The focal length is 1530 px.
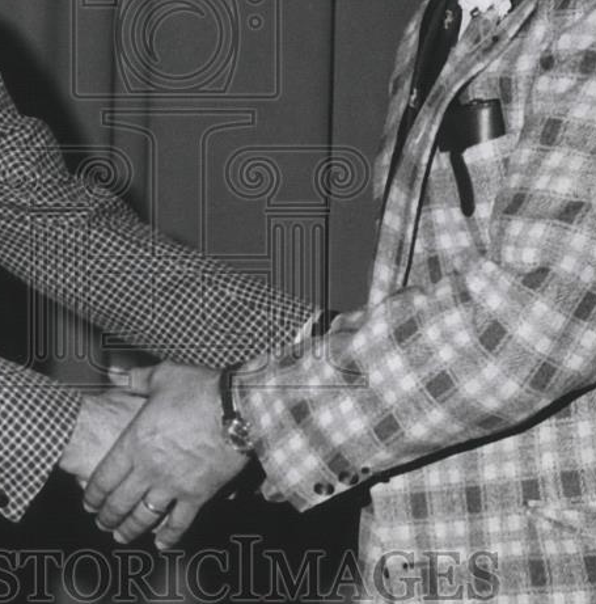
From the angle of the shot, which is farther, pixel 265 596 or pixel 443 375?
pixel 265 596

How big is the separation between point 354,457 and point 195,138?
0.96 metres

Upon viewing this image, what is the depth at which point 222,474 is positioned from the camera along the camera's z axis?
5.54 feet

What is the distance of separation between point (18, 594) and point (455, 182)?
1.19 meters

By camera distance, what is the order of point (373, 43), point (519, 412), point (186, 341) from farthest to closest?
point (373, 43) > point (186, 341) > point (519, 412)

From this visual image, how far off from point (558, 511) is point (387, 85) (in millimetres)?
1019

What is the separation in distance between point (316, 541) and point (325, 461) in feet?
3.25

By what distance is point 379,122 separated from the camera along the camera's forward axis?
238 centimetres

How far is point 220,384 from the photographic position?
1656 millimetres

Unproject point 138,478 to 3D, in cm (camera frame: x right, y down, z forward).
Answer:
(-18, 20, 171)

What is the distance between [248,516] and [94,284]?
59 centimetres

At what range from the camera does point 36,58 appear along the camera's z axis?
89.7 inches

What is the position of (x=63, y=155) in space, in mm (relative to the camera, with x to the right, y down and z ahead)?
(-351, -219, 2267)

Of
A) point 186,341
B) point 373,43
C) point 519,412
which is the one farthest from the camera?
point 373,43

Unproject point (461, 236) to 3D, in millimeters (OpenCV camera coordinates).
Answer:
(162, -66, 1537)

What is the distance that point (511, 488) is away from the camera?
1515 mm

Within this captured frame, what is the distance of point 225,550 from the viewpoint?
2451 millimetres

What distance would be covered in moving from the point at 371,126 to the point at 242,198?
0.23 metres

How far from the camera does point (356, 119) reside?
2368mm

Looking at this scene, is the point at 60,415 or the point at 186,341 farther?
the point at 186,341

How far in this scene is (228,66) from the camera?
7.68 ft

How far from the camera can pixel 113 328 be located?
6.64 feet

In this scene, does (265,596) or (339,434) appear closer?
(339,434)
